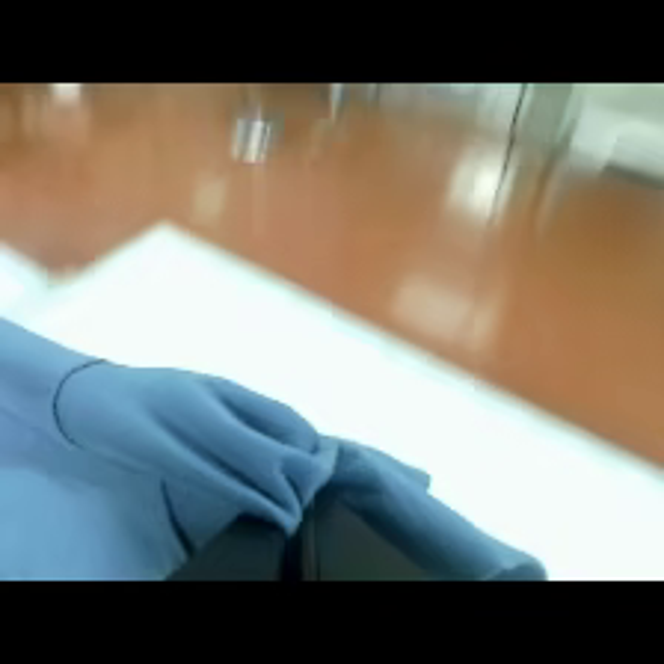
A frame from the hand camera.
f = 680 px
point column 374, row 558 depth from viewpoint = 14 cm.
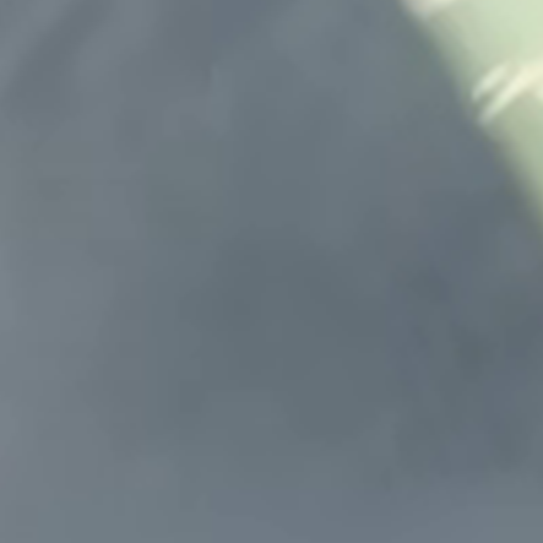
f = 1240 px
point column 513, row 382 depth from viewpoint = 23 cm.
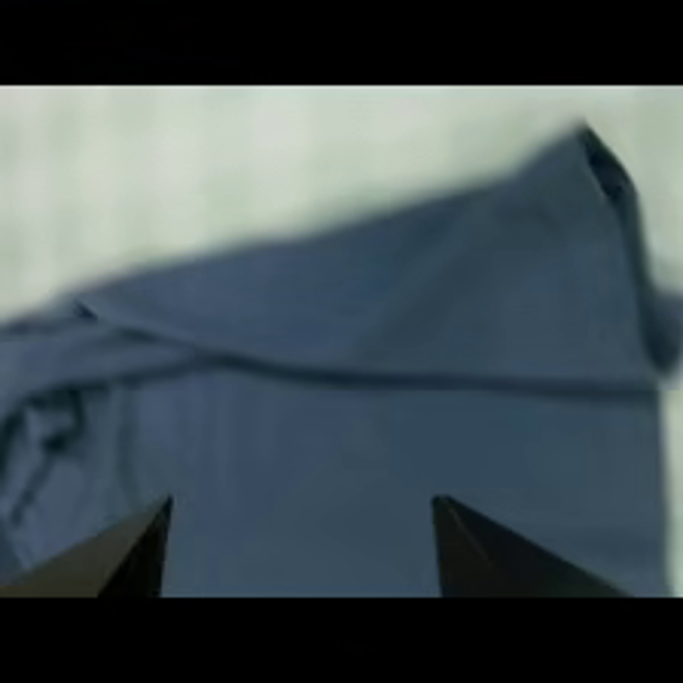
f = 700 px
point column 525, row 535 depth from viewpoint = 31 cm.
